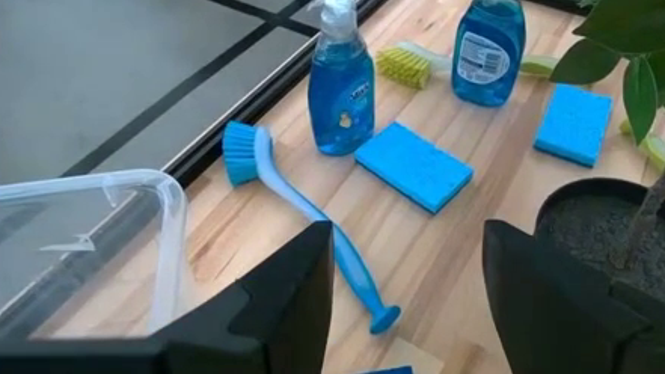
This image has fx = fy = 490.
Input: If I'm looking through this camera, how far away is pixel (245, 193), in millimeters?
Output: About 487 millimeters.
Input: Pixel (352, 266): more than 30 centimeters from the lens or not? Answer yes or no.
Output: yes
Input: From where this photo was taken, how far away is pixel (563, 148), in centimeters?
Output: Maybe 48.1 centimeters.
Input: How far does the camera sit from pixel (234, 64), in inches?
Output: Close to 79.5 inches.
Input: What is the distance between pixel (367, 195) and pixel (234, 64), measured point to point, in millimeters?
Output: It comes to 1683 millimeters.
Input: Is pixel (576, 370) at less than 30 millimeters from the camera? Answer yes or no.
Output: no
